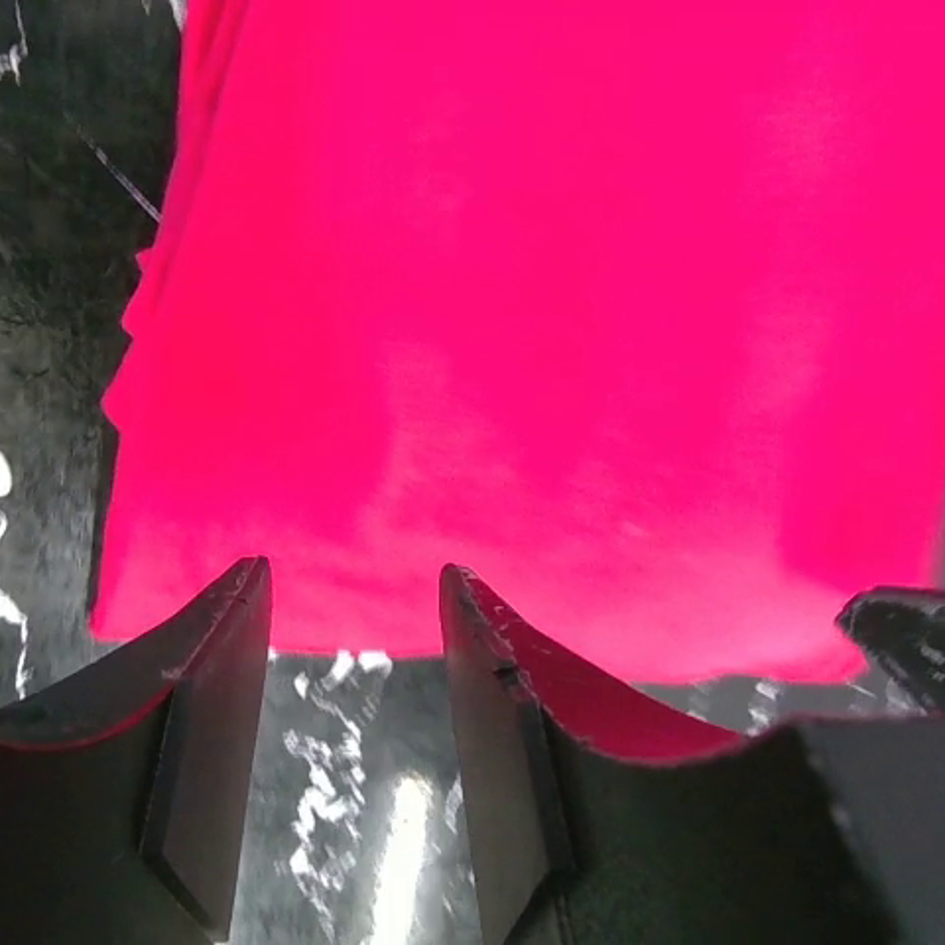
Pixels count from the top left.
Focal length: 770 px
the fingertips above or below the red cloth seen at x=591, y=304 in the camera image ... below
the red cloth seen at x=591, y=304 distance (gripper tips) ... 96 millimetres
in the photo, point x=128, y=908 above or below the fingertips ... below
